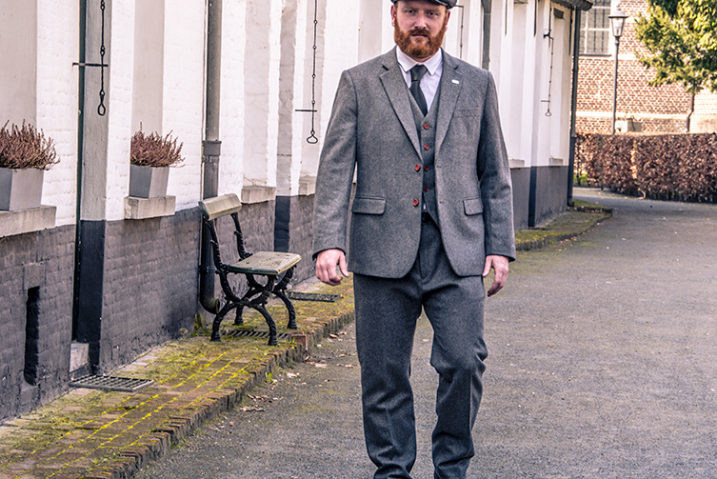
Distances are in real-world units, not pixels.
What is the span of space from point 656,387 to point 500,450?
221 cm

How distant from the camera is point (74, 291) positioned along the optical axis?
306 inches

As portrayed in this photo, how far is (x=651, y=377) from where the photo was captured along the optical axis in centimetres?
866

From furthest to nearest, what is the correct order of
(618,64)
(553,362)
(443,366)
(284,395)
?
(618,64) > (553,362) > (284,395) > (443,366)

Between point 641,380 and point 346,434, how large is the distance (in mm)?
2621

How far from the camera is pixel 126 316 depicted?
8.13 m

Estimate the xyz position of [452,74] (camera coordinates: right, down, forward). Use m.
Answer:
(0.36, -0.64, 5.11)

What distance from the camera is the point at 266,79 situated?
1137cm

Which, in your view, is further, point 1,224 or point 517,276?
point 517,276

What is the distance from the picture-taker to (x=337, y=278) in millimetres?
5062

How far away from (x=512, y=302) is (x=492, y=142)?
7.55m

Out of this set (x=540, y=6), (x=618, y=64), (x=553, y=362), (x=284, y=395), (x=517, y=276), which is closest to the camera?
(x=284, y=395)

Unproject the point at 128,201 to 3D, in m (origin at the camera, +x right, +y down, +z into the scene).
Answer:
(-1.40, -0.23, 8.08)

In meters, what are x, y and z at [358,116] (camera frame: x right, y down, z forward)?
(0.00, -0.47, 5.09)

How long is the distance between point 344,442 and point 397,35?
2.34 metres

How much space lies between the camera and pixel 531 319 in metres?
11.4

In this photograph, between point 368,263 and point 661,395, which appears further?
point 661,395

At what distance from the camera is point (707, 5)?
80.0 ft

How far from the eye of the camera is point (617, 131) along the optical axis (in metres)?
49.6

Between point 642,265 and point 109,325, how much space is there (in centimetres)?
1007

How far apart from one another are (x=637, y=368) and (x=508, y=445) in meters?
2.71

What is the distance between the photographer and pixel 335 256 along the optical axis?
500cm

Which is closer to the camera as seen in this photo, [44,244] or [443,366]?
[443,366]
